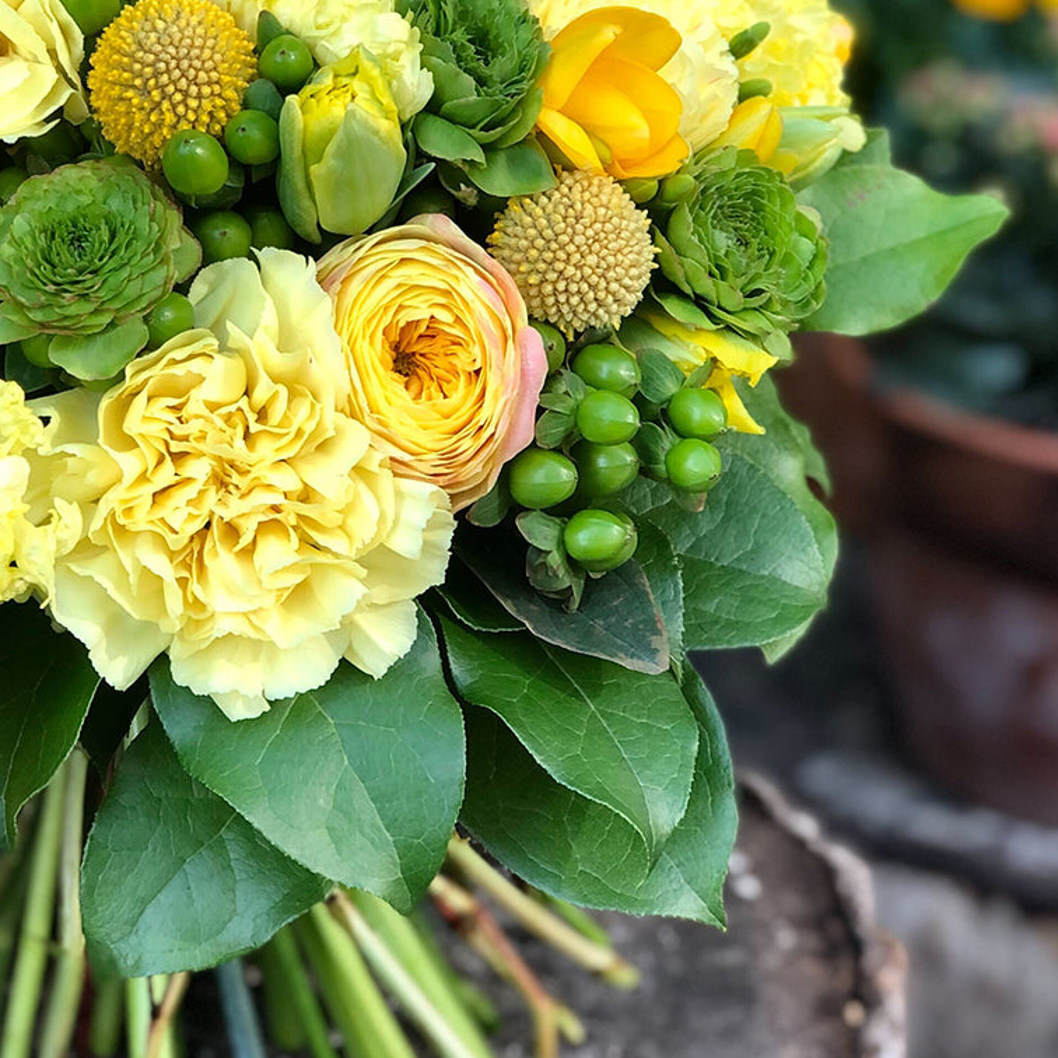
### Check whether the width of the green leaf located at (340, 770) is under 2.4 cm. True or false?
False.

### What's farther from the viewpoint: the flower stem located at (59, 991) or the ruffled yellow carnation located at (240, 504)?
The flower stem.

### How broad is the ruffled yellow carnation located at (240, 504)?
8 cm.

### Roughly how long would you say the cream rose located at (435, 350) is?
5 cm.

